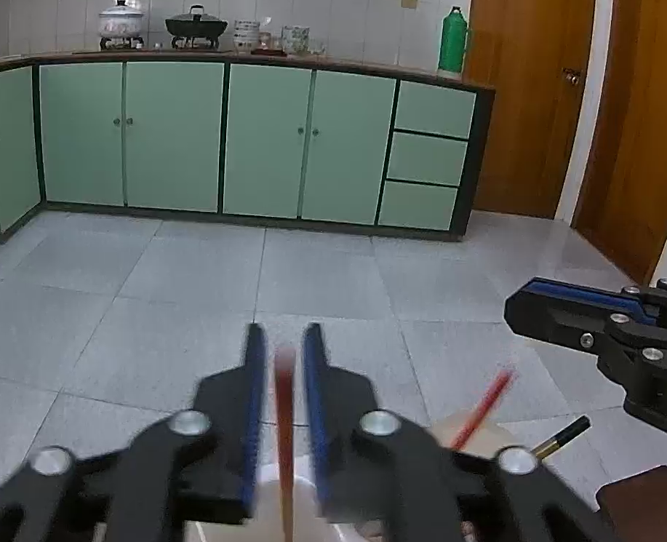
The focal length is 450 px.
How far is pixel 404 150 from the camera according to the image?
6.290ft

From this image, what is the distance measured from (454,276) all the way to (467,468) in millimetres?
1867

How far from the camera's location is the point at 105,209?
1964 millimetres

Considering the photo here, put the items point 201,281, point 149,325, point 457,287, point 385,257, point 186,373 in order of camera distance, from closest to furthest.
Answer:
point 186,373 < point 149,325 < point 201,281 < point 457,287 < point 385,257

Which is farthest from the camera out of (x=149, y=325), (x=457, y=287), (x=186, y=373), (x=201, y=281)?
(x=457, y=287)

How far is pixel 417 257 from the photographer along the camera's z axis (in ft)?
6.468

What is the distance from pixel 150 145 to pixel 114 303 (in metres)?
0.810

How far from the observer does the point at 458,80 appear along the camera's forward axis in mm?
1785

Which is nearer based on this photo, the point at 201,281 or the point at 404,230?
the point at 201,281

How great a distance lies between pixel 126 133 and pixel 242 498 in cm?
203.7

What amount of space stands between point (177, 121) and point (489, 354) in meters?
1.549

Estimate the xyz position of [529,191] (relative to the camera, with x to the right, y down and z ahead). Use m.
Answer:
(1.284, -0.486, 2.685)

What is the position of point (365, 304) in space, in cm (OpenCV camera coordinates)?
(11.5, 12.0, 159.7)

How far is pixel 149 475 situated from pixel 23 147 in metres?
2.138

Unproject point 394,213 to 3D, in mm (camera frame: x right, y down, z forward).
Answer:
(288, -265, 2070)

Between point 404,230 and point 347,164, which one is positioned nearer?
point 347,164

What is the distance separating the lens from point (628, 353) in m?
0.107

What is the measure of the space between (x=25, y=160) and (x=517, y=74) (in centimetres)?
267.7

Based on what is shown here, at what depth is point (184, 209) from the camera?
198.0cm

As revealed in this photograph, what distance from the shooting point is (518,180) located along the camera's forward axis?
264.1cm

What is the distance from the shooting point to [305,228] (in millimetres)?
2089

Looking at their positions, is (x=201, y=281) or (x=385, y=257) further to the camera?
(x=385, y=257)

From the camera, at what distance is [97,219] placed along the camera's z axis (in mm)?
1892
